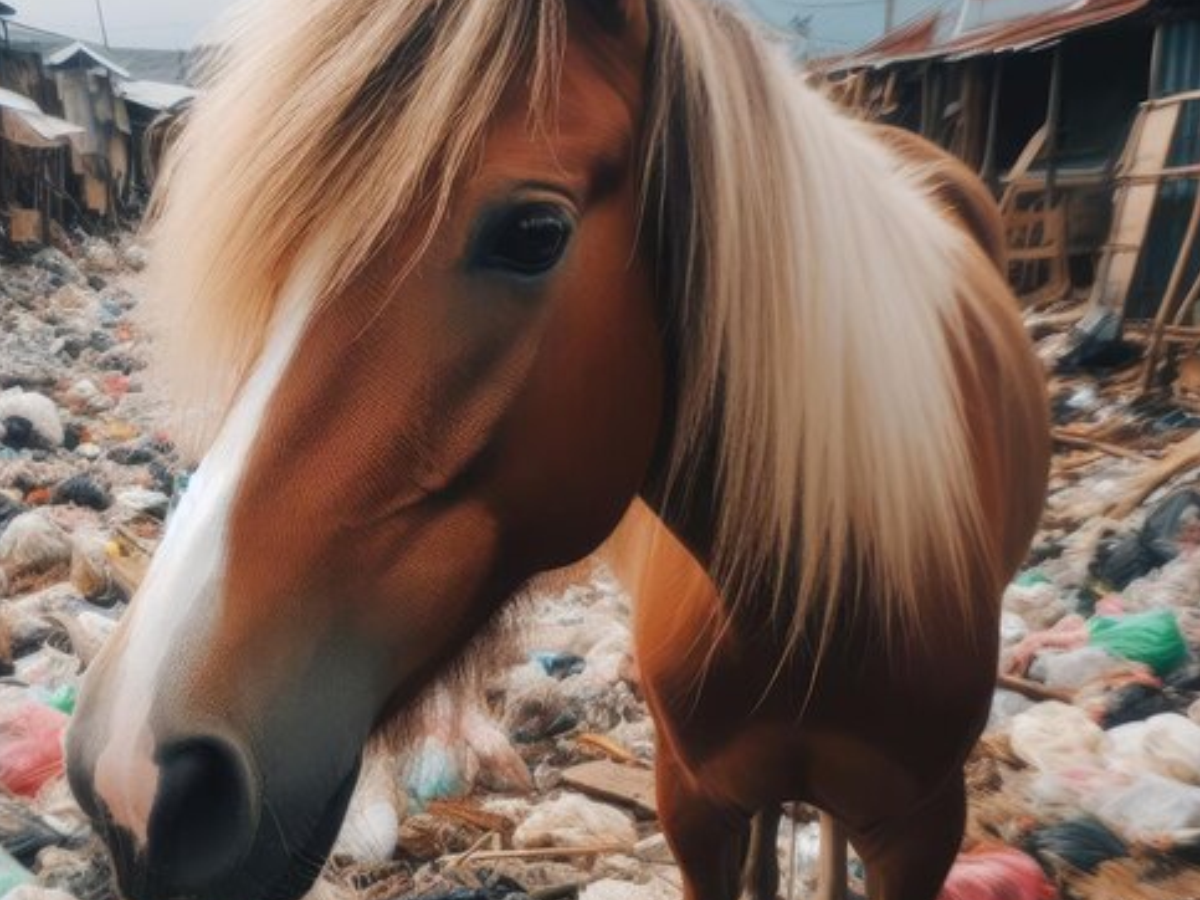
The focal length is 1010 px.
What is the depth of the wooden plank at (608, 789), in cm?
337.5
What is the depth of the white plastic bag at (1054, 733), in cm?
324.0
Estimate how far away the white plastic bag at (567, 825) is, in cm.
310.4
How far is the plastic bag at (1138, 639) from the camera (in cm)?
361.3
